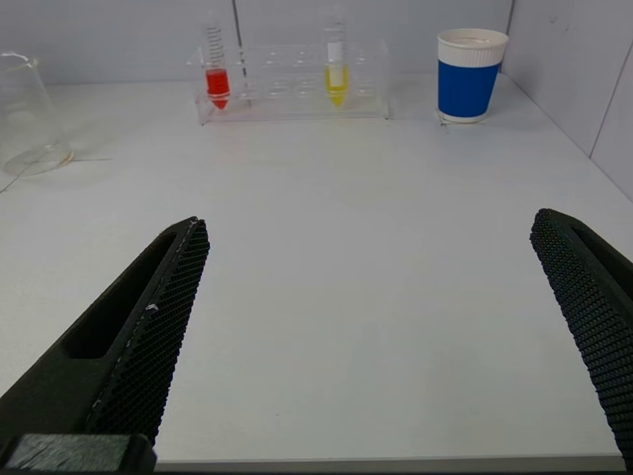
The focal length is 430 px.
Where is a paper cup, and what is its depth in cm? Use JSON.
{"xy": [470, 47], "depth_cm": 45.6}
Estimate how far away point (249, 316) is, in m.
0.289
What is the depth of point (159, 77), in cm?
67.9
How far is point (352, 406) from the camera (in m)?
0.235
